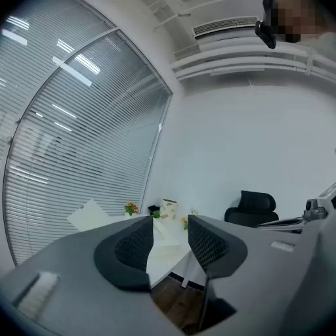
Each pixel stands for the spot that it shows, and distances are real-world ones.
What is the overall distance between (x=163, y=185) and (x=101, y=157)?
75.0 cm

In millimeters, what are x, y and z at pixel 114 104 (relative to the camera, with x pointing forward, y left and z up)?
(632, 418, 481)

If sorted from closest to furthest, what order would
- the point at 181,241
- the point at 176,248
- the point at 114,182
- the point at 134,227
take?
the point at 134,227 → the point at 176,248 → the point at 181,241 → the point at 114,182

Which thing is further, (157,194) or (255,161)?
(157,194)

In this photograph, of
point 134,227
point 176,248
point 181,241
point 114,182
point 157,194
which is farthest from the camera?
point 157,194

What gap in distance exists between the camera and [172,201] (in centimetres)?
100.0

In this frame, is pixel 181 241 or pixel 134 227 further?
pixel 181 241

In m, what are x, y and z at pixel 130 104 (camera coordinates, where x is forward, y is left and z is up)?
(0.751, 0.334, 0.550)

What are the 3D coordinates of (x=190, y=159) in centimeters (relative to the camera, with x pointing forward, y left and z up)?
(109.2, -25.5, 9.3)

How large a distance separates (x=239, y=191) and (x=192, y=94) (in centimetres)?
159.5

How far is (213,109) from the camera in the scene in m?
1.117

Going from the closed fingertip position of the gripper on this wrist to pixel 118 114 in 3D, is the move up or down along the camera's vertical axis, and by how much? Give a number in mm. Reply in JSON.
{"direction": "up", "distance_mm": 473}

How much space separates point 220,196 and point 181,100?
147.2 centimetres

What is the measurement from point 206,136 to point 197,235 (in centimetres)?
116.3

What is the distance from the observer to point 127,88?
0.685m

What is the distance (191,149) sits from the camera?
1121 mm

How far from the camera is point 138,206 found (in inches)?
36.38

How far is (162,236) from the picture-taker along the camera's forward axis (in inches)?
18.68

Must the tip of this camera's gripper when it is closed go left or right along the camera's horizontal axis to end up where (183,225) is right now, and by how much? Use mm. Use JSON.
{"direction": "right", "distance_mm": 108}

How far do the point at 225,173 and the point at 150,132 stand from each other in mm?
866

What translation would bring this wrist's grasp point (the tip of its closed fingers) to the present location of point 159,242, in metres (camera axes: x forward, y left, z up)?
(0.287, 0.059, -0.293)

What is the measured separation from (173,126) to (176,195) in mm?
892

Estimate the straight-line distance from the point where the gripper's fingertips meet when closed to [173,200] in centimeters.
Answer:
100.5

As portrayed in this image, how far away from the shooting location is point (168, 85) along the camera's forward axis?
1060 mm

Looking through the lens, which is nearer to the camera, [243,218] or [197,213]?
[243,218]

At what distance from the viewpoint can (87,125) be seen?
0.507 metres

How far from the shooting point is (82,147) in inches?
20.05
